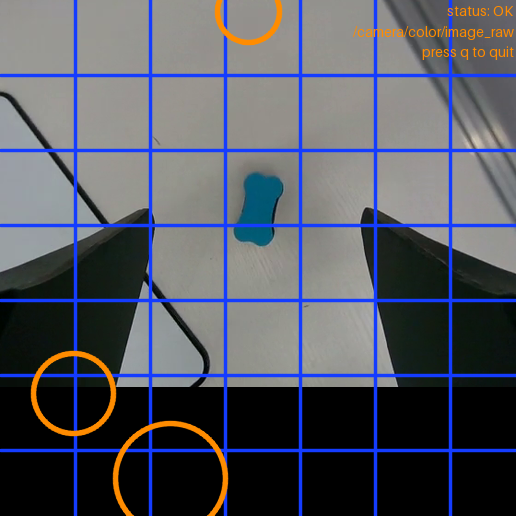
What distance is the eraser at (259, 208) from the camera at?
approximately 0.366 m
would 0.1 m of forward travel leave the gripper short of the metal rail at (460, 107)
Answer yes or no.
yes
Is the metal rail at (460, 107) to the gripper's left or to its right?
right
